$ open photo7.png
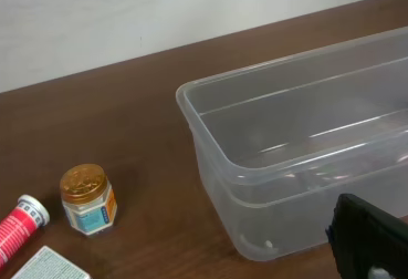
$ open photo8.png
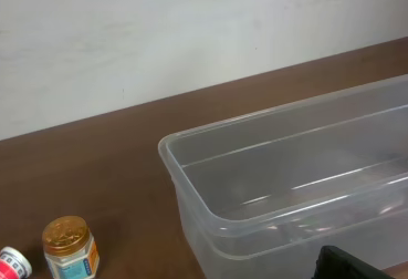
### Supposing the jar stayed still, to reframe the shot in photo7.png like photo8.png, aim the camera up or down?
up

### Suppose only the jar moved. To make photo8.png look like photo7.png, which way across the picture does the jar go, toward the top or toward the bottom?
toward the top

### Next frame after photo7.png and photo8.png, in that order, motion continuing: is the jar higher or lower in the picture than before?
lower

